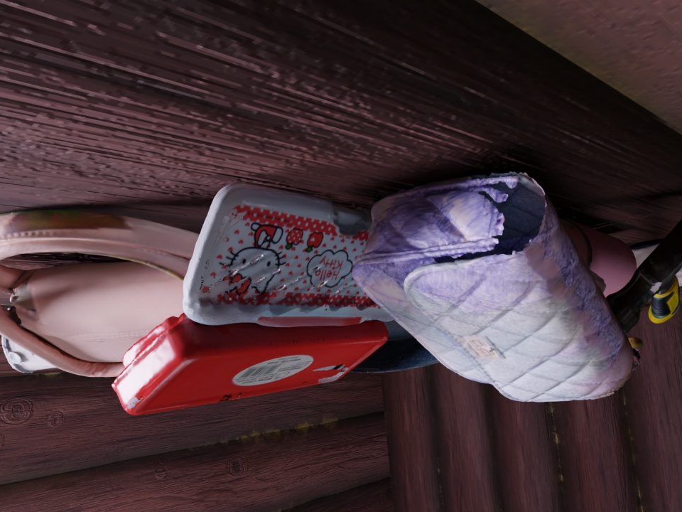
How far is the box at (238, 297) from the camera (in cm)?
42.9
